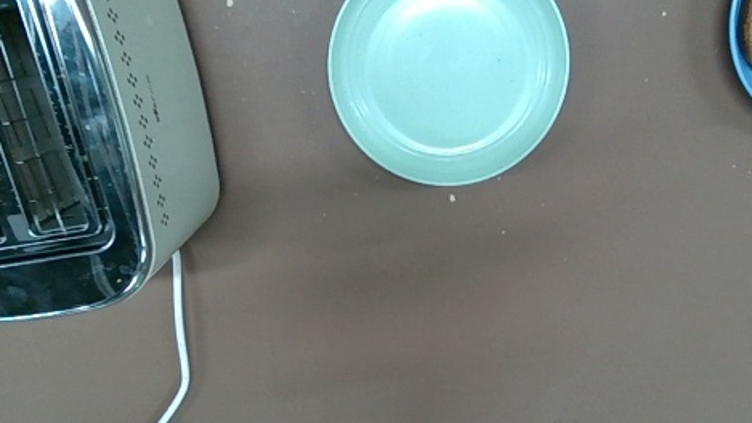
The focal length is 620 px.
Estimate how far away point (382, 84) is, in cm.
53.0
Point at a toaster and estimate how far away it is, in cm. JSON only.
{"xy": [50, 12], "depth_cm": 34.2}
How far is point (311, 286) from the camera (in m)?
0.586
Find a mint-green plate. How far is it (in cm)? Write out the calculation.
Pixel: (449, 47)
Edges: (329, 63), (568, 63)
Size in the image = 568 − 329 = 239 px
Actual size ≈ 19.7 cm
Depth = focal length × actual size ÷ size in the image = 620 × 19.7 ÷ 239 = 51.1 cm
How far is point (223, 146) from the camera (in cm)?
54.8
